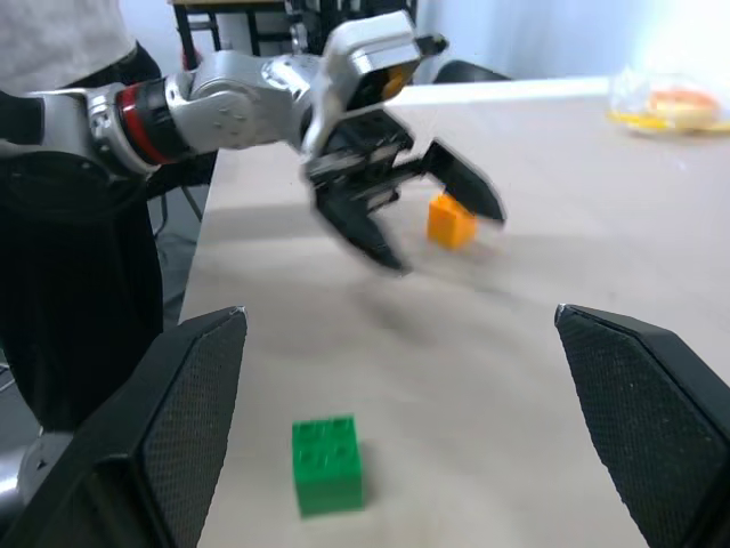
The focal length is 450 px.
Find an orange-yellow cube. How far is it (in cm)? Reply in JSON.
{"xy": [451, 220], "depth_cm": 36.9}
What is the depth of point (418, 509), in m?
0.212
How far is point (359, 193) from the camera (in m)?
0.291
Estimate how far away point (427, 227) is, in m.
0.392
